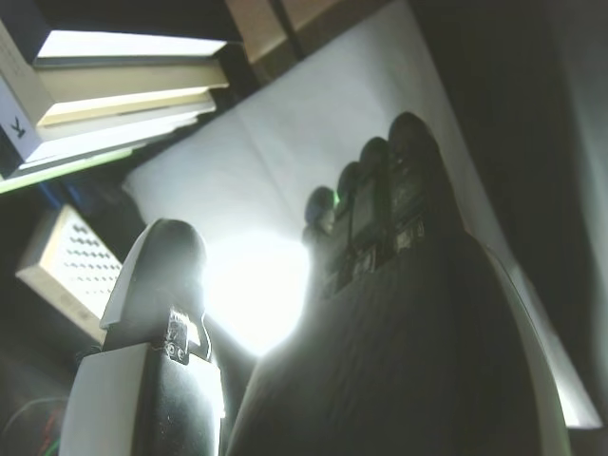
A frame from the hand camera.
| estimated depth of the spot at pixel <396, 24> | 259 mm. |
| the spot at pixel <382, 20> z-depth | 258 mm. |
| estimated depth of the spot at pixel <384, 84> | 267 mm. |
| distance from the spot at pixel <384, 84> to the spot at pixel <396, 24> | 48 mm. |
